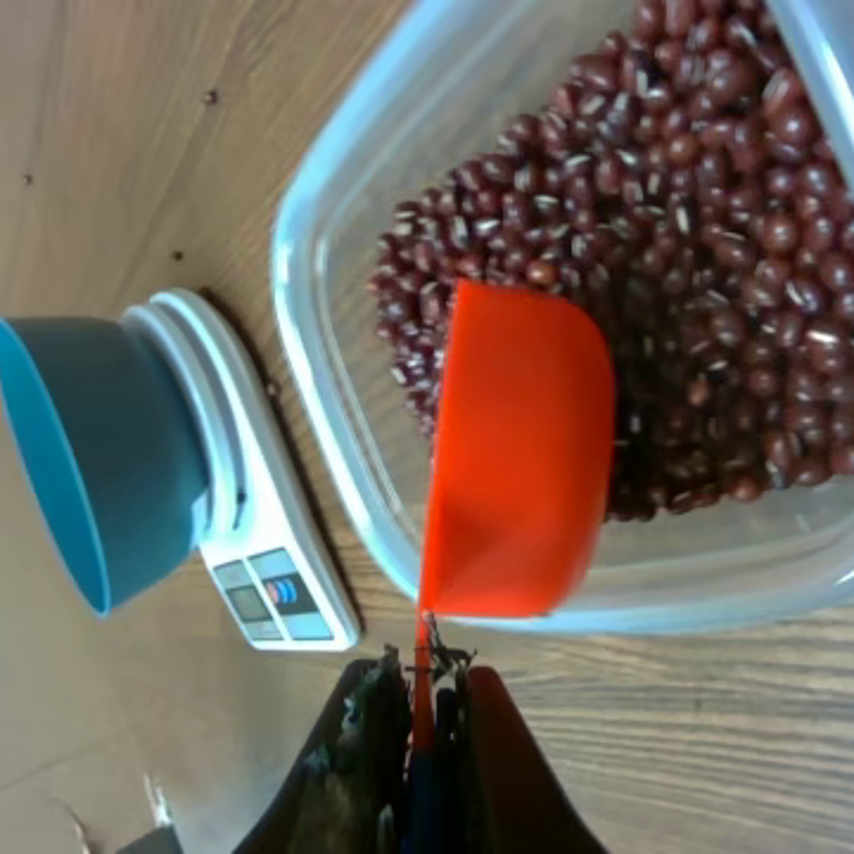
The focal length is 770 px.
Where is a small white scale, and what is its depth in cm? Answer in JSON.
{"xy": [259, 546], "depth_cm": 42.2}
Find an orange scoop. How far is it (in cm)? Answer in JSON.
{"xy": [544, 499], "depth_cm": 12.5}
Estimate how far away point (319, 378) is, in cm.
20.6
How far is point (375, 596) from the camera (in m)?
0.38
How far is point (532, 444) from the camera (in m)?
0.13
